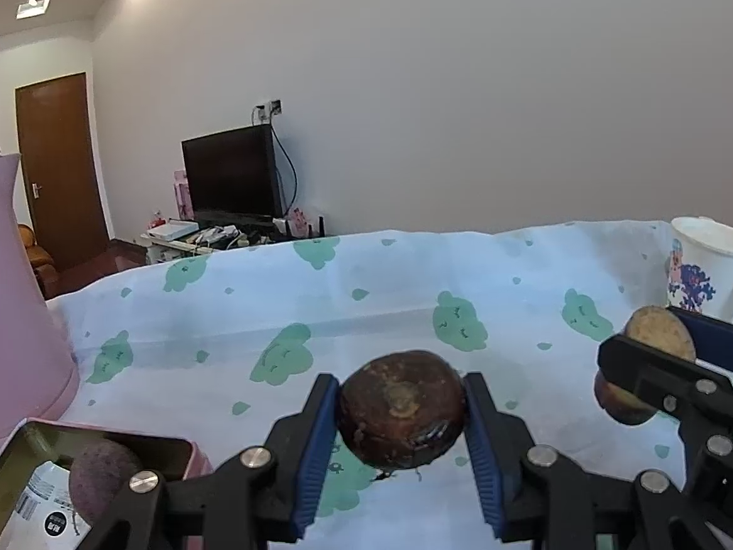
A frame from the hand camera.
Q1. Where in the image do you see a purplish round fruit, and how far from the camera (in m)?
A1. (102, 475), 0.122 m

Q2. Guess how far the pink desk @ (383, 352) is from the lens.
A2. This image doesn't seem to have a pink desk in it.

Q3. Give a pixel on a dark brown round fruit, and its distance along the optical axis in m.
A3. (401, 415), 0.100 m

